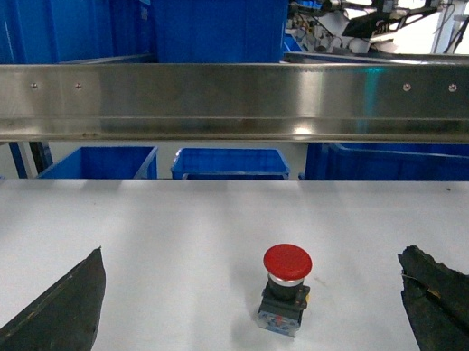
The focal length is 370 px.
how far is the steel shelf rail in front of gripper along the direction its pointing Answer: Estimated 36.8cm.
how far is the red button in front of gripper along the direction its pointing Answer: Estimated 14.3cm.
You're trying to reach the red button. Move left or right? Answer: I'd say right.
